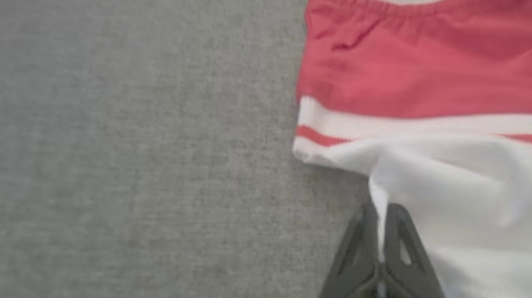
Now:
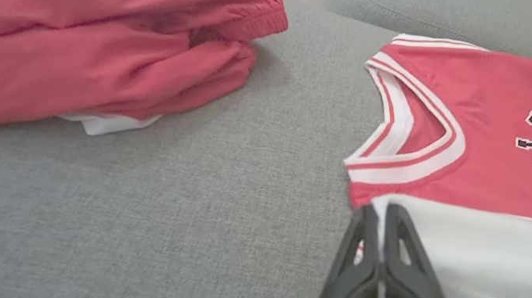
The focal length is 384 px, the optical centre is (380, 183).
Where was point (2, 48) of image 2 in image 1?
out of view
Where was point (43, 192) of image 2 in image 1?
out of view
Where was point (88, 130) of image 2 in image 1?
out of view
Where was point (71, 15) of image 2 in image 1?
out of view
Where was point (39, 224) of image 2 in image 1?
out of view
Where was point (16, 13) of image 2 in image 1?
out of view
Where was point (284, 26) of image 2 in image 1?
out of view
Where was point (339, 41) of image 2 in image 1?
out of view
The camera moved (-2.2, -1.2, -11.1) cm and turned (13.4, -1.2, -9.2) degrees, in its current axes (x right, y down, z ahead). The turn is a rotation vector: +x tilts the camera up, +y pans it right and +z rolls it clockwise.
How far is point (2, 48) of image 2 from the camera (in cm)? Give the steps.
Match in image 1: out of view, so can't triangulate
Depth ≈ 18.4 cm
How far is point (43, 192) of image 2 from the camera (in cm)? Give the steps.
Match in image 1: out of view, so can't triangulate
Depth ≈ 18.2 cm
